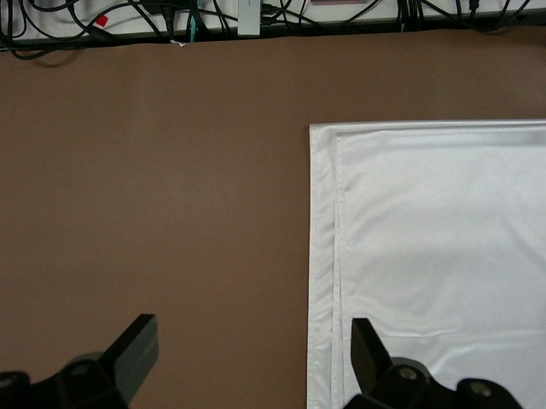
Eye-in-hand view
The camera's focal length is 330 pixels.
Measure the straight-line distance from point (301, 289) to point (84, 150). In centimeters, please. Roughly is fine. Return JSON. Answer: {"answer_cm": 46}
What's the distance from my viewpoint to point (379, 309)? In centimeters, please. Roughly is fine. Return JSON. Answer: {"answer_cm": 56}
camera to point (253, 387) distance pls
In centimeters, please. Roughly is fine. Return JSON. Answer: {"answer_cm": 57}
What depth would a depth sensor at the camera report for point (84, 150)? In centimeters, please. Roughly is fine. Return JSON. Answer: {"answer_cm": 58}
What is the distance between the camera and point (432, 18)? In centimeters, please. Roughly is fine. Return JSON. Answer: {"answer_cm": 57}
Point (529, 285) from point (432, 18), distance? In centimeters, please. Roughly is fine. Return JSON. Answer: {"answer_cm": 48}
Let me know the depth of point (301, 289). In centimeters, please. Roughly is fine. Return JSON. Answer: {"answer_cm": 57}
